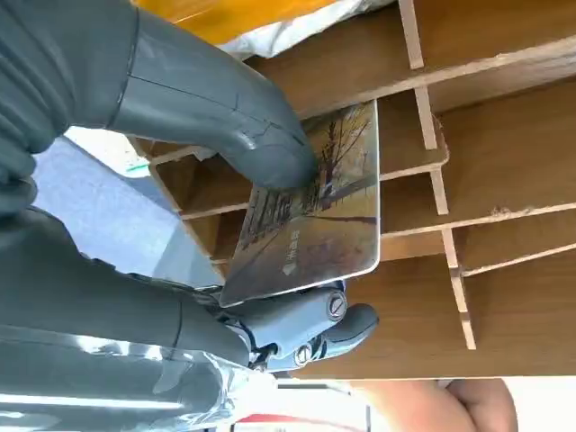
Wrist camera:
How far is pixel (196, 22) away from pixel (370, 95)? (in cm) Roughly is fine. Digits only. 6
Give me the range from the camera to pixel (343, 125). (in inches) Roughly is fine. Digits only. 5
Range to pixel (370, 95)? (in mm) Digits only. 112
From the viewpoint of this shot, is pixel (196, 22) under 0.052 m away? no
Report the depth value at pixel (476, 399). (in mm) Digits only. 572
